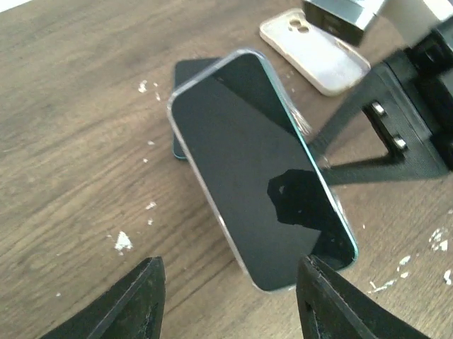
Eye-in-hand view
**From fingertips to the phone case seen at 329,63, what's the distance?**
345 mm

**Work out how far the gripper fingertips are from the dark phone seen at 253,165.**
94 mm

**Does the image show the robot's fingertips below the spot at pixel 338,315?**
no

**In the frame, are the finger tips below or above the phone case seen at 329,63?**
below

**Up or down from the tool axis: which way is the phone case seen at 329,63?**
up

